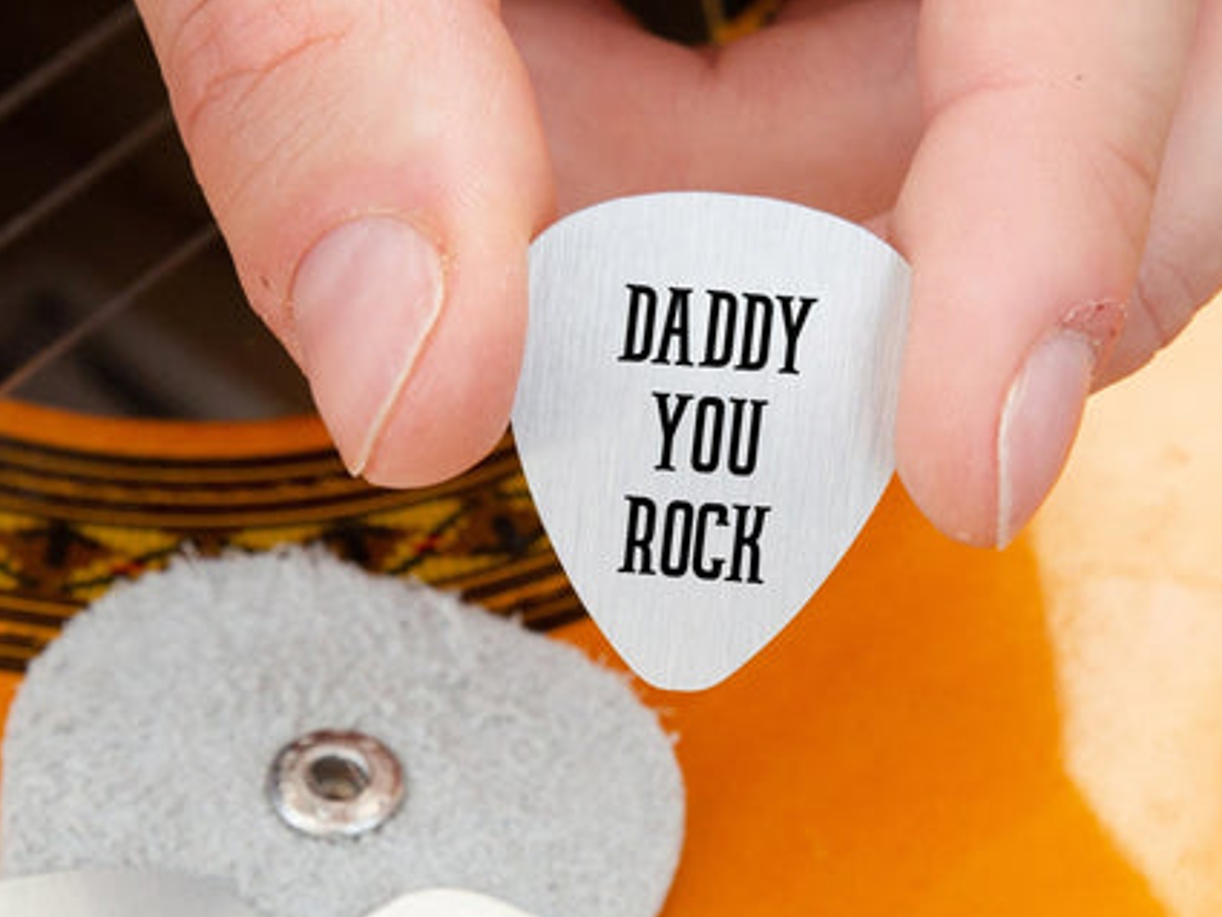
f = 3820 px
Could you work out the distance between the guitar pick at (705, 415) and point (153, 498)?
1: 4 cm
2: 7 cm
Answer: 2
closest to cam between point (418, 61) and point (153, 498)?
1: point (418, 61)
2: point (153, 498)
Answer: 1
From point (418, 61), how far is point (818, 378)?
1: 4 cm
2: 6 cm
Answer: 1
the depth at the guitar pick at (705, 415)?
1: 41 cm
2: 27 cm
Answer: 2
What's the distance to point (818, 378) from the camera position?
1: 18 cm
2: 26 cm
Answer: 2
